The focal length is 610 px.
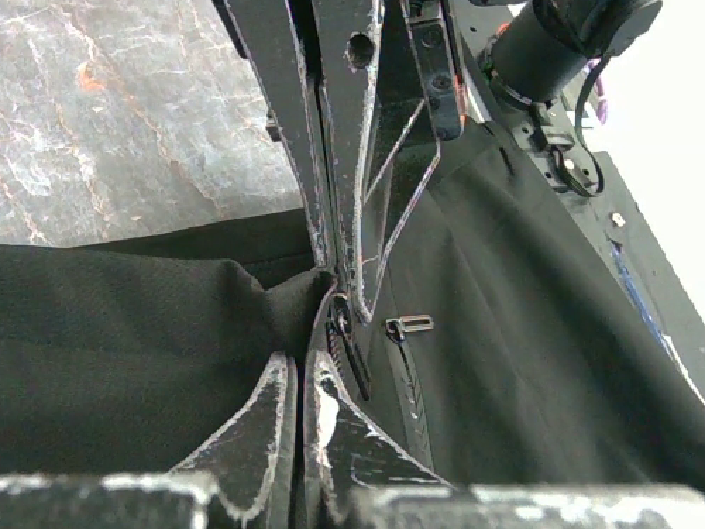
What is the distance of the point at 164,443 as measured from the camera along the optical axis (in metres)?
0.259

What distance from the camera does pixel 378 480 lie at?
0.075 meters

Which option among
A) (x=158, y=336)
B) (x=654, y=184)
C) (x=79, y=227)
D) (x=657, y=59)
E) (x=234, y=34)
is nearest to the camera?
(x=234, y=34)

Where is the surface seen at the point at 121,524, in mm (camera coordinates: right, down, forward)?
(-12, 14, 31)

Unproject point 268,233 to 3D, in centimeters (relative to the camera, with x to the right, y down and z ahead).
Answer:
(-4.6, -1.7, 33.1)

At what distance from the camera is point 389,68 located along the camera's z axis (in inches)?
8.09

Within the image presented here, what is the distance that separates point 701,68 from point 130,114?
568 millimetres

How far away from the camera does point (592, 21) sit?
0.400 meters

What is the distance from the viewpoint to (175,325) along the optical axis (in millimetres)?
277

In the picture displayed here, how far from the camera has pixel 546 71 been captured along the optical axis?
0.448 m

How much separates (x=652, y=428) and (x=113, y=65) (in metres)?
0.370

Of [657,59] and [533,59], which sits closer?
[533,59]

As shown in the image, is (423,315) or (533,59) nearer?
(423,315)

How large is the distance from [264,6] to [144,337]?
16.1 cm

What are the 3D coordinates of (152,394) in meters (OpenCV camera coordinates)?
(-0.090, 0.058, 0.266)

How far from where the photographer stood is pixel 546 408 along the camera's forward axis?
1.105ft

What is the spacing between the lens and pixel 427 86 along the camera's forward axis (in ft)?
0.703

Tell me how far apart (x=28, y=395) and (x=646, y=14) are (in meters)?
0.405

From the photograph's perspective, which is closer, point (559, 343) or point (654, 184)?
point (559, 343)

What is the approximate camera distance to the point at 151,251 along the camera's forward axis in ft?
0.984

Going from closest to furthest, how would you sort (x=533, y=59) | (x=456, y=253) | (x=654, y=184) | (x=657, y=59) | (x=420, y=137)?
1. (x=420, y=137)
2. (x=456, y=253)
3. (x=533, y=59)
4. (x=654, y=184)
5. (x=657, y=59)

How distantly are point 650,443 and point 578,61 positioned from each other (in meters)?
0.258

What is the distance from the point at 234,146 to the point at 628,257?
28.9 cm
